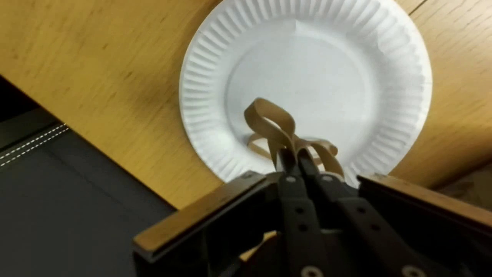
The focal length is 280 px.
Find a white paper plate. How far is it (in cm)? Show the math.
Location: (325, 56)
Opposite edges: (179, 93), (431, 93)
Apparent size = 431 − 179 = 252 px
True size ≈ 22.3 cm
Depth = focal length × true size / apparent size = 280 × 22.3 / 252 = 24.8 cm
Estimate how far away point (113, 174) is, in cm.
34.9
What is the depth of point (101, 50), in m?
0.29
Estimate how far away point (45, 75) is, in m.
0.31
